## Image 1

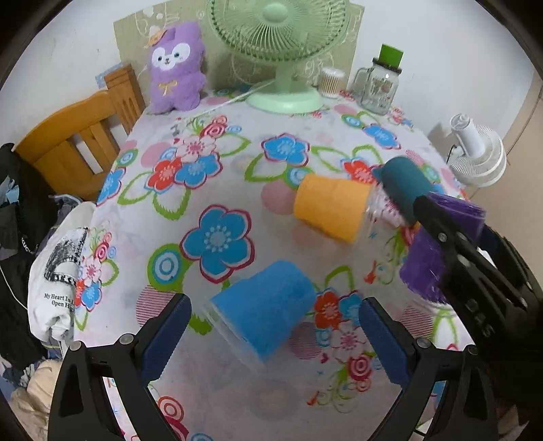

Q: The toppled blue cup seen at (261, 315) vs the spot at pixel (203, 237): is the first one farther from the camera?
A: No.
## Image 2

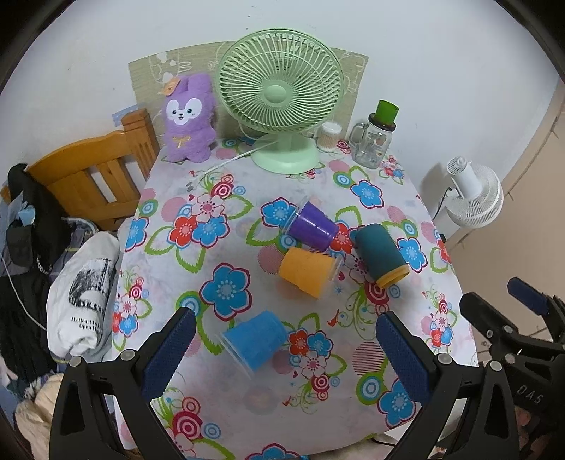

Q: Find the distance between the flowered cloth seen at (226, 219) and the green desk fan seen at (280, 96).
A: I get 9.7 inches.
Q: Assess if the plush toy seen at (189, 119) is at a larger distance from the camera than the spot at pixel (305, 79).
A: Yes.
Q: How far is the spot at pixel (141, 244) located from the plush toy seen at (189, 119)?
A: Looks like 11.5 inches.
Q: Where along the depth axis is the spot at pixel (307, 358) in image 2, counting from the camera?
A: 11.6 inches, roughly.
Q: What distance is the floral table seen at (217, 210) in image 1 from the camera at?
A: Somewhere near 9.8 inches.
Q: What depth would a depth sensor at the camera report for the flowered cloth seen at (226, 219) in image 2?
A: Around 16.0 inches.
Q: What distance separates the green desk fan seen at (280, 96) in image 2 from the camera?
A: Roughly 11.1 inches.
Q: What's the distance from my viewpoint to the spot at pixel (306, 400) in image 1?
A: Roughly 6.0 inches.
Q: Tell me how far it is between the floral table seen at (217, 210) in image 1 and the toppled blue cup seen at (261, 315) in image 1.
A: Roughly 6.1 inches.
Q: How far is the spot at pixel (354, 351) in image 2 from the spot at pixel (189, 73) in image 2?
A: roughly 26.5 inches
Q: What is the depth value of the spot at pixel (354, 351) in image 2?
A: Looks like 11.9 inches.
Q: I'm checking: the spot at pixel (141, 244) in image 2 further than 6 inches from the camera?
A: Yes.
